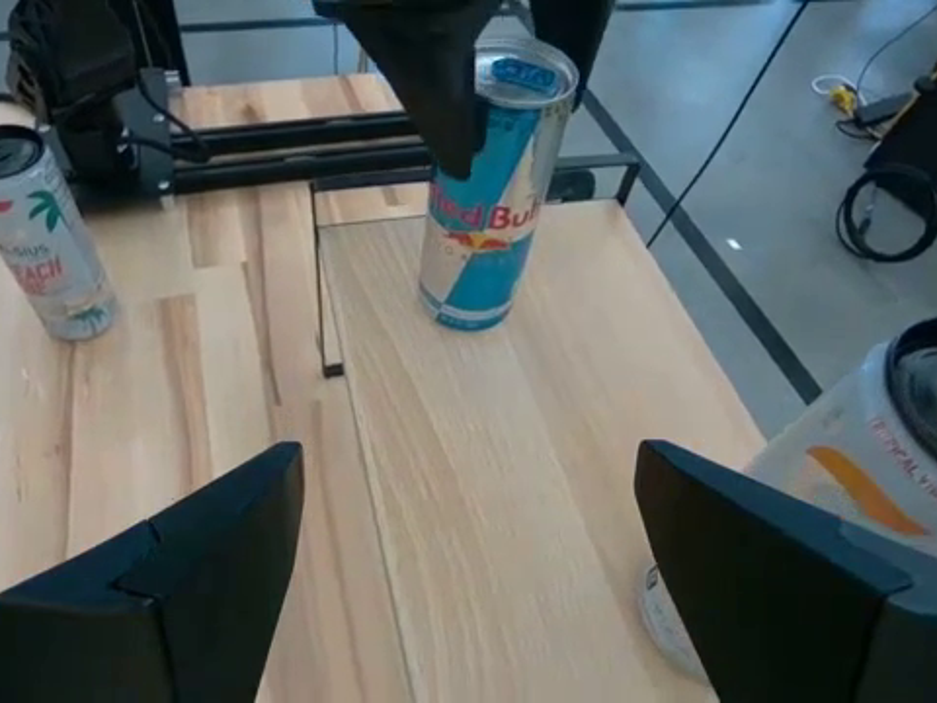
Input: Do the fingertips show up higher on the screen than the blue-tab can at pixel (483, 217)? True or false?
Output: False
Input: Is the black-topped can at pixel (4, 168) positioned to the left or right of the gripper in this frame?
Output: Left
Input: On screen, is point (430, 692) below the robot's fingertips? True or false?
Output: True
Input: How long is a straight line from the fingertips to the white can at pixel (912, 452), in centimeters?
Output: 9.5 cm
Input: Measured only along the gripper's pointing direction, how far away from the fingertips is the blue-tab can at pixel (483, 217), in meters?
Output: 0.181 m
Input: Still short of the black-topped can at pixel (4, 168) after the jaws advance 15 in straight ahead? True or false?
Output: False
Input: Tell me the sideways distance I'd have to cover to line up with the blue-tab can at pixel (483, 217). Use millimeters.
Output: 17 mm to the right
